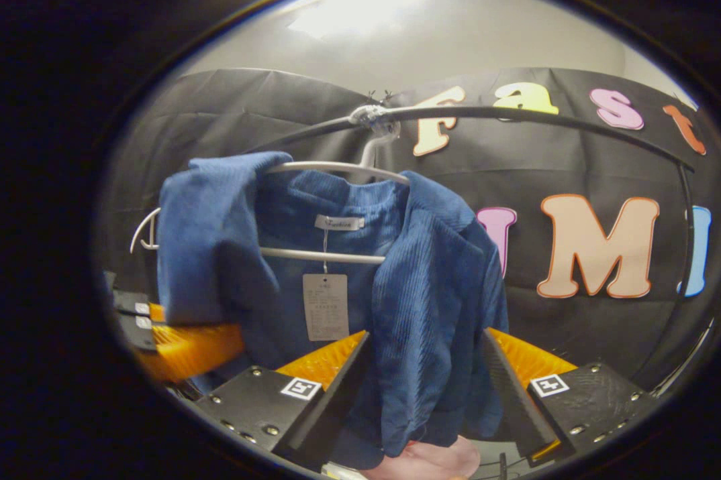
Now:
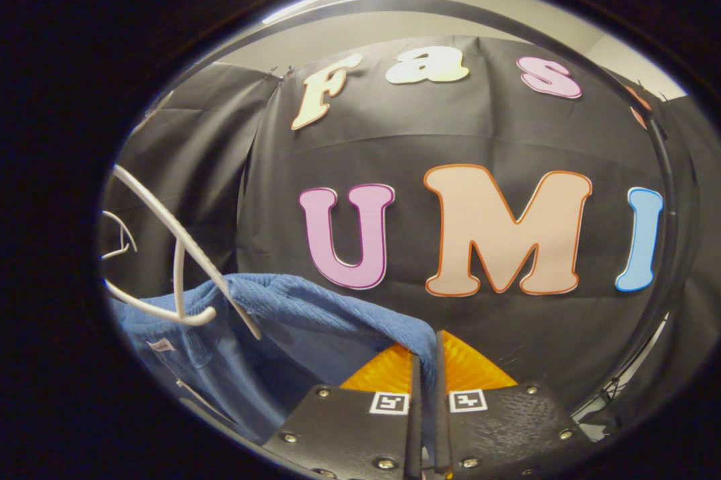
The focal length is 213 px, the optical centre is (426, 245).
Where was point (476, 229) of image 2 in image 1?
[578, 244]
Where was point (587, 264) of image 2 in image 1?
[656, 272]
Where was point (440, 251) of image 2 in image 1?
[550, 261]
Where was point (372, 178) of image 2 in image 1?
[497, 203]
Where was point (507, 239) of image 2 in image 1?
[600, 252]
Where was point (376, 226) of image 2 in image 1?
[500, 240]
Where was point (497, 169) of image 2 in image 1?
[592, 197]
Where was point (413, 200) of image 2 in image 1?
[530, 221]
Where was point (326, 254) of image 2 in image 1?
hidden
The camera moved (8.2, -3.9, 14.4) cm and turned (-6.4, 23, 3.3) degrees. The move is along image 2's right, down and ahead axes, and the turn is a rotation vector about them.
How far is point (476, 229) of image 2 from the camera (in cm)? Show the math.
Match in image 1: (578, 244)
Lens distortion: too large to triangulate
Depth ≈ 39.4 cm
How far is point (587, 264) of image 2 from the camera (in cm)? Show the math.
Match in image 1: (656, 272)
Lens distortion: too large to triangulate
Depth ≈ 36.6 cm
